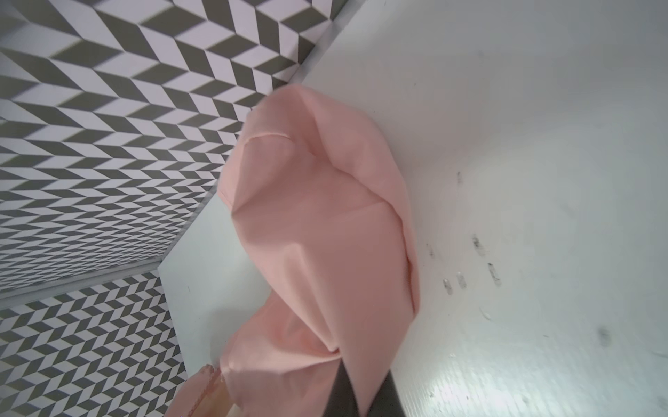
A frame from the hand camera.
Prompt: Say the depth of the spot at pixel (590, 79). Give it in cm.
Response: 11.8

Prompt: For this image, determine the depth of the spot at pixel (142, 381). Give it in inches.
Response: 24.9

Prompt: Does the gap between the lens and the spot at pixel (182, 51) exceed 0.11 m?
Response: yes

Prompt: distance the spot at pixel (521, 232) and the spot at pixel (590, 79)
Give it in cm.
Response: 8.1

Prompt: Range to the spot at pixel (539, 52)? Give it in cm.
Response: 13.1

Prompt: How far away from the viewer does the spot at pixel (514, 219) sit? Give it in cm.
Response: 14.4

